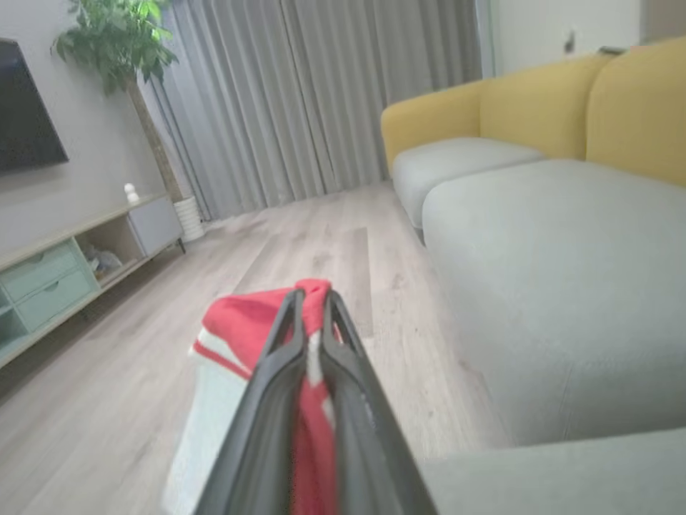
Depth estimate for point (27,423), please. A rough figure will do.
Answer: 109 cm
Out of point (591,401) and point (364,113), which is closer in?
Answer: point (591,401)
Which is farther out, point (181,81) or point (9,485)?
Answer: point (181,81)
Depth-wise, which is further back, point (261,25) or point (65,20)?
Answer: point (261,25)
